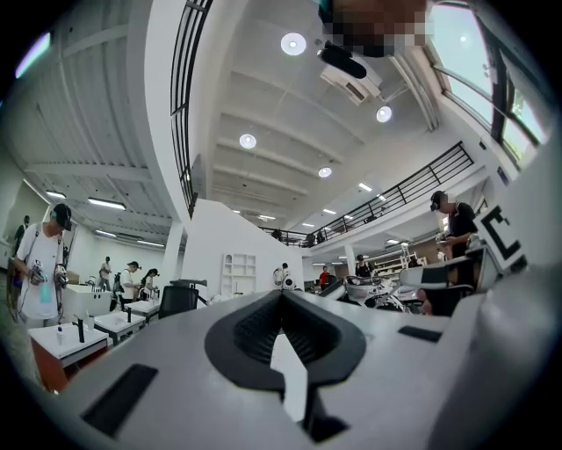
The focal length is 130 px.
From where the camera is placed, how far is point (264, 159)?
19.938ft

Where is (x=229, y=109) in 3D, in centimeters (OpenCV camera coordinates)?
(-182.5, -411.5, 369.9)

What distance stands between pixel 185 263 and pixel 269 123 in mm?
5537

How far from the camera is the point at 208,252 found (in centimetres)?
372.2

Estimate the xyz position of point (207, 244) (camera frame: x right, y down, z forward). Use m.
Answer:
(-2.265, 0.634, 3.798)

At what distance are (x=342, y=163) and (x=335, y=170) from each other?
55.2 cm

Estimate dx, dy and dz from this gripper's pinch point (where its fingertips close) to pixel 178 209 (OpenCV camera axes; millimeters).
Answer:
(-2287, -383, 2428)

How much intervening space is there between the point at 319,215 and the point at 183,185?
28.252 ft

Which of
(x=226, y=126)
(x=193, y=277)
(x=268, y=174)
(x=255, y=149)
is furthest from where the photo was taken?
(x=268, y=174)

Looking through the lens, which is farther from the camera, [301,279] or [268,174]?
[268,174]

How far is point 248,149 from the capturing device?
5399 millimetres

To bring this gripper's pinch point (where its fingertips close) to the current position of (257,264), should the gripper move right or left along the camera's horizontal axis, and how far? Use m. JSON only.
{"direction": "left", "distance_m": 0.765}

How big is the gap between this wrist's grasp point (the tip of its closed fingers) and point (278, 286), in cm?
461.3

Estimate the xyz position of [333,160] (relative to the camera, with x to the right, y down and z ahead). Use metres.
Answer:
(2.668, -3.258, 6.126)

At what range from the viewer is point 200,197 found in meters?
6.49

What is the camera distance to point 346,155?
5.69 m

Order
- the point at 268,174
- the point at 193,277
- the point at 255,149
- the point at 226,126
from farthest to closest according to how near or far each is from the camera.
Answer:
the point at 268,174 > the point at 255,149 > the point at 226,126 > the point at 193,277

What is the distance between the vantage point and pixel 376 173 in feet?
16.77

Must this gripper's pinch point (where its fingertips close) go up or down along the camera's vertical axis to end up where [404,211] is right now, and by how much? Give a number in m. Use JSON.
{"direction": "up", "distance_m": 0.481}

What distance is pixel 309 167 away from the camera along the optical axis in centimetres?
657.0

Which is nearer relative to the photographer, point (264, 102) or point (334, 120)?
point (264, 102)

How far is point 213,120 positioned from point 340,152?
17.990ft

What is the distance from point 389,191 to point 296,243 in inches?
228.10

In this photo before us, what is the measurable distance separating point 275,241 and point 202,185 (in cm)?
439.9

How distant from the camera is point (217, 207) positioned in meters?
4.42

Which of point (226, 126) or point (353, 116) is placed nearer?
point (353, 116)

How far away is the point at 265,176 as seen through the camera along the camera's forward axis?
711.0 cm
